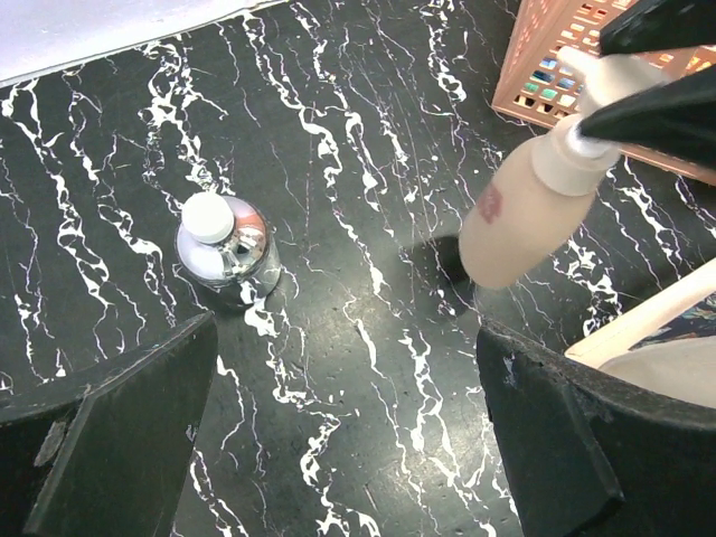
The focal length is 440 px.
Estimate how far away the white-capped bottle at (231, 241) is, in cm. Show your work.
Actual size ≈ 7.0 cm
Opposite edges: (201, 283), (256, 209)
Apparent size = sqrt((256 - 201)^2 + (283 - 209)^2) = 92 px
Depth = focal length * actual size / apparent size = 440 * 7.0 / 92 = 33.5 cm
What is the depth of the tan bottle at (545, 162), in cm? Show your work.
Actual size ≈ 5.6 cm
Opposite edges: (518, 146), (595, 193)
Apparent size = sqrt((595 - 518)^2 + (193 - 146)^2) = 90 px
Depth = focal length * actual size / apparent size = 440 * 5.6 / 90 = 27.4 cm
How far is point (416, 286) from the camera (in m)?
0.46
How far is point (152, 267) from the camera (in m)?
0.44
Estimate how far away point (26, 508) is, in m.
0.07
